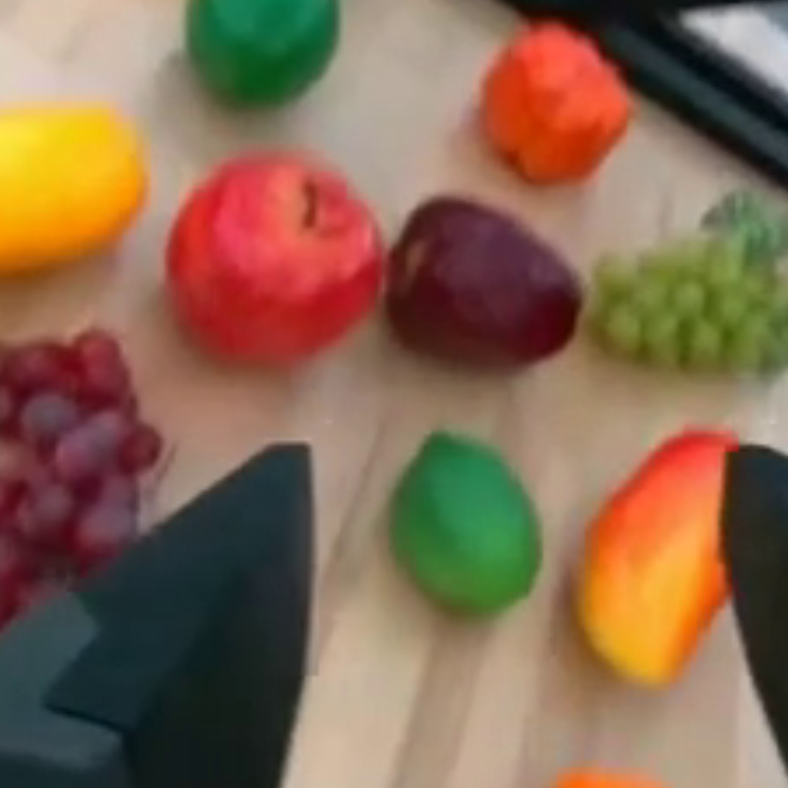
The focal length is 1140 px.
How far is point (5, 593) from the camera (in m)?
0.325
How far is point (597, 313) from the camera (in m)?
0.538
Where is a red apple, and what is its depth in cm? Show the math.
Pixel: (274, 232)
Edges: (166, 259), (379, 259)
Apparent size = 379 − 166 = 213 px
Real size ≈ 7.7 cm
Depth = focal length × real size / apparent size = 1140 × 7.7 / 213 = 41.2 cm
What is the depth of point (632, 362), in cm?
55.4
